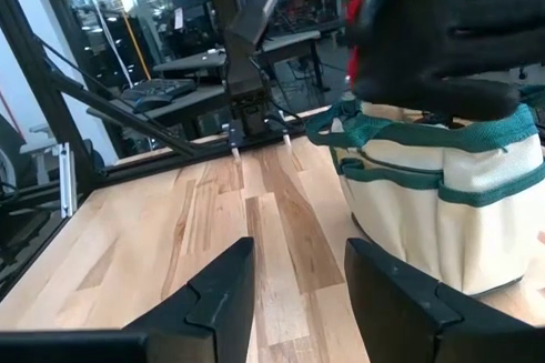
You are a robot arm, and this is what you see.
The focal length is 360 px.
Q: Move the jaws to point at the green loop handle at (x=354, y=139): how far each way? Report lengths in cm. A rough figure will do. Positive means right and up.
A: 5, 0
Q: Is the green loop handle at (x=354, y=139) beyond where the jaws end up after a 7 cm advance along their pointing direction? Return a boolean.
A: true
